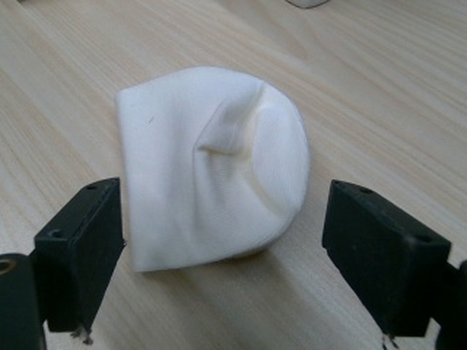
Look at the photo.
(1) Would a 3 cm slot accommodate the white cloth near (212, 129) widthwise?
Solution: No.
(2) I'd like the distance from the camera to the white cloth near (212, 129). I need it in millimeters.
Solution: It's 119 mm away.
